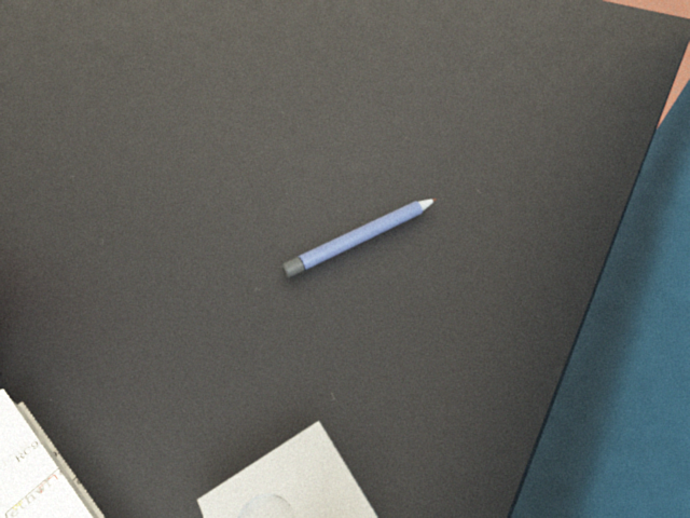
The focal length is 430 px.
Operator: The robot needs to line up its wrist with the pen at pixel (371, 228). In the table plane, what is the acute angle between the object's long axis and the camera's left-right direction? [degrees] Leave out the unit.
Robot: 33
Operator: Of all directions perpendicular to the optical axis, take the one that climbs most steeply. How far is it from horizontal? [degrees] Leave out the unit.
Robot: 39
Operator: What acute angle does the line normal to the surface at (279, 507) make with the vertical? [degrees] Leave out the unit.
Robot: 1
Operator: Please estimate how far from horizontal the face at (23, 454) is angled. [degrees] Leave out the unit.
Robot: 0
